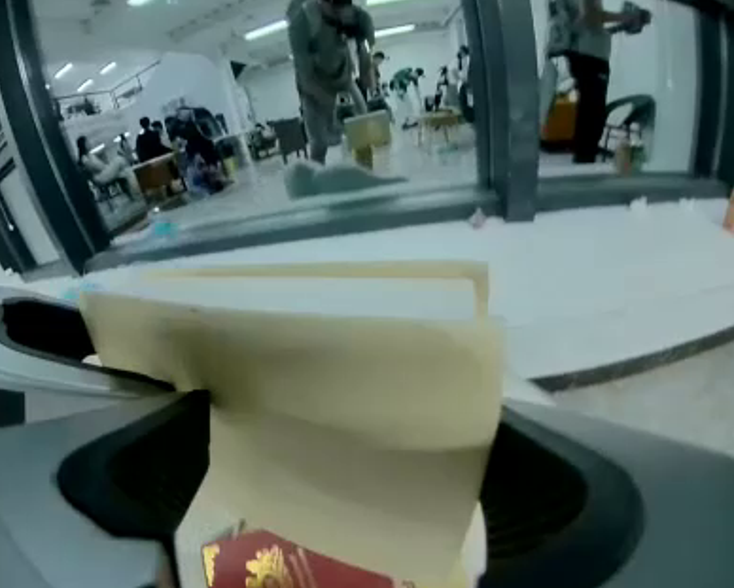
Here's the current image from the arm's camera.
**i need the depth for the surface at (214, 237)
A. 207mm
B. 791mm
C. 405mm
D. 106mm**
B

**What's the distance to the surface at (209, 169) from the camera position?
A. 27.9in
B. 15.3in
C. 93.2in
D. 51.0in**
D

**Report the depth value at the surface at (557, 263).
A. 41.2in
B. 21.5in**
B

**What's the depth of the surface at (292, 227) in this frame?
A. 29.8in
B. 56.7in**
A

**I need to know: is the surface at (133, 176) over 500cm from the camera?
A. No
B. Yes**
A

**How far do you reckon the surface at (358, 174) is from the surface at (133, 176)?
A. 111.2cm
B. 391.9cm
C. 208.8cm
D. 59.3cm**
B

